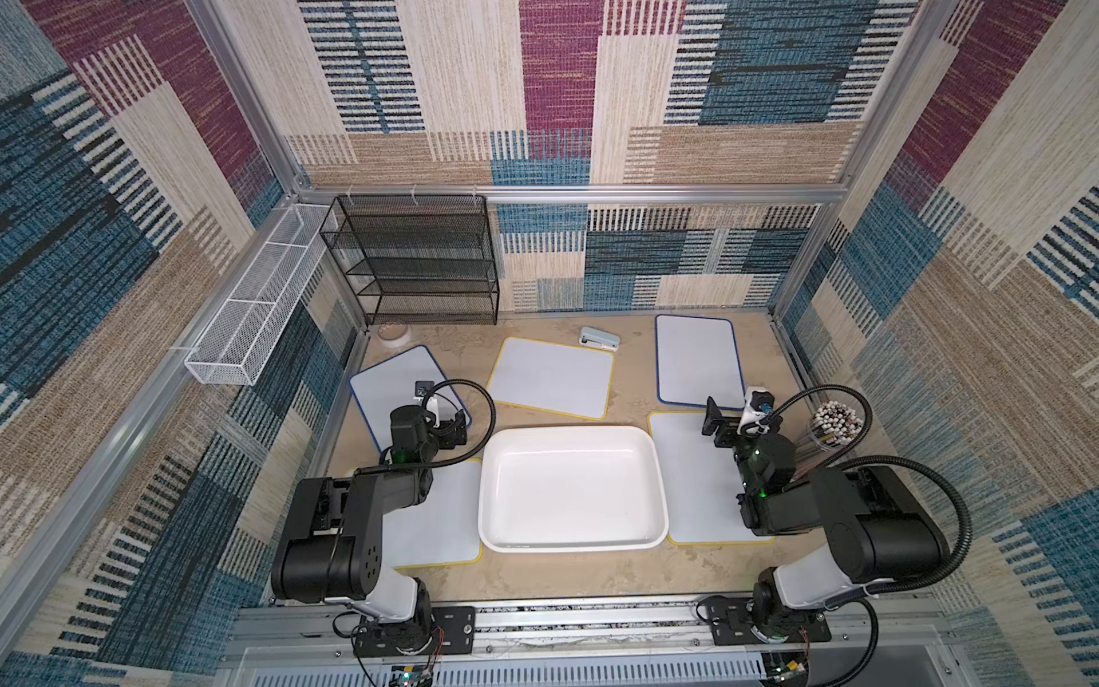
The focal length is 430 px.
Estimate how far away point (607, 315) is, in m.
1.26
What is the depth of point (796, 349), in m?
1.20
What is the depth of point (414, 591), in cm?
65.6
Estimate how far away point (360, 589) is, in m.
0.45
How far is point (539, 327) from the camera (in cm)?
120.9
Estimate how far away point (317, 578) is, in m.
0.44
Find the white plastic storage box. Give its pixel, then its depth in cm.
(576, 489), 89.9 cm
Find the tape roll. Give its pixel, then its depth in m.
(390, 331), 1.199 m
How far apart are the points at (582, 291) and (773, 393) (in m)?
0.60
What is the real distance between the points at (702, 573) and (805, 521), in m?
0.28
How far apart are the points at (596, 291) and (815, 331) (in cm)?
57.2
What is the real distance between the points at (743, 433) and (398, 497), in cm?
60.3
